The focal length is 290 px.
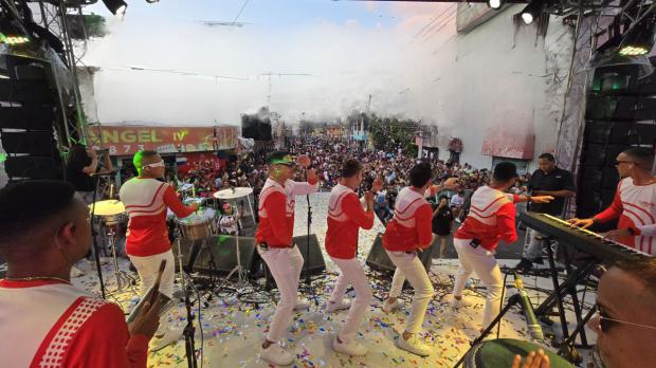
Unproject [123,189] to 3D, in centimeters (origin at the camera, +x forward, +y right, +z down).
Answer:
(321, -225, 6)

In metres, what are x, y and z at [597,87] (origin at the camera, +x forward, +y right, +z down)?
(5.64, 5.21, -1.87)

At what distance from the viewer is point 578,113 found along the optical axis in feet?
19.4

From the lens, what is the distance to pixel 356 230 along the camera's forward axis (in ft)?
11.0

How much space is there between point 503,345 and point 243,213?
8996mm

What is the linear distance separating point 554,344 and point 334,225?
3214mm

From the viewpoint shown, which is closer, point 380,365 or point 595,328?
point 595,328

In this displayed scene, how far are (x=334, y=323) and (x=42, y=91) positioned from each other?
20.5ft

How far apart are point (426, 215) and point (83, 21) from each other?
709 centimetres

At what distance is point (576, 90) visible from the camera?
5.95 m

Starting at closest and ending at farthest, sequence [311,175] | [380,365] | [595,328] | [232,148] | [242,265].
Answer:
1. [595,328]
2. [380,365]
3. [311,175]
4. [242,265]
5. [232,148]

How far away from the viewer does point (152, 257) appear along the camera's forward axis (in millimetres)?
3338

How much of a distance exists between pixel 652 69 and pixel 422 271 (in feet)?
19.5

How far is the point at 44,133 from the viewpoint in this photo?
5.21 metres

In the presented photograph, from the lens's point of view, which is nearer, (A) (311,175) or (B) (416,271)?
(B) (416,271)

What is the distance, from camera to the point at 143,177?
10.9 ft

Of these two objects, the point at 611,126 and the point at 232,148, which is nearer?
the point at 611,126

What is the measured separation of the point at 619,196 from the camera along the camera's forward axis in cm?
391

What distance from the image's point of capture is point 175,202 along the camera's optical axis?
3.31 metres

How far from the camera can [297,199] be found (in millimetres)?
10594

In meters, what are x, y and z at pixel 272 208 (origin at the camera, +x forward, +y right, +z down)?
(3.17, -0.60, 0.27)

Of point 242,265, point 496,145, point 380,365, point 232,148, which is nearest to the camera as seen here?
point 380,365

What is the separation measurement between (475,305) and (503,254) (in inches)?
125
